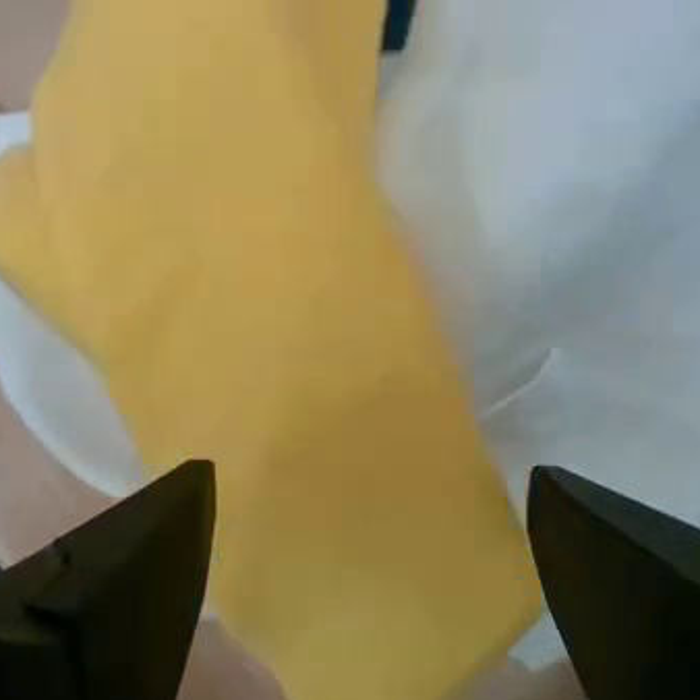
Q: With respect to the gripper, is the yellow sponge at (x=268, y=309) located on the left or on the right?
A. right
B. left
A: B
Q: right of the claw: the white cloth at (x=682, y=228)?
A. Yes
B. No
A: A
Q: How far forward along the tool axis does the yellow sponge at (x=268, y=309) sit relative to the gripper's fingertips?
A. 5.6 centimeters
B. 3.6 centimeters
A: B
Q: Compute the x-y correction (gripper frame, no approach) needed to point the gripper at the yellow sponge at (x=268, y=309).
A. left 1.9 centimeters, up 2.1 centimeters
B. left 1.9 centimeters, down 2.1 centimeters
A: A
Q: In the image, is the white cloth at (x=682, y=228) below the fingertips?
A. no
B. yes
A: A
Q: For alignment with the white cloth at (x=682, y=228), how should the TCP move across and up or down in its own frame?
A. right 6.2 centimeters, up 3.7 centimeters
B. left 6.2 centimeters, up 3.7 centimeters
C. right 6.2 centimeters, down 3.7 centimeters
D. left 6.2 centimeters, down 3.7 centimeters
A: A
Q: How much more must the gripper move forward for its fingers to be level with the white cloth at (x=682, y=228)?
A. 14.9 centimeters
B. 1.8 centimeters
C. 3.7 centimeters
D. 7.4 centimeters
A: C
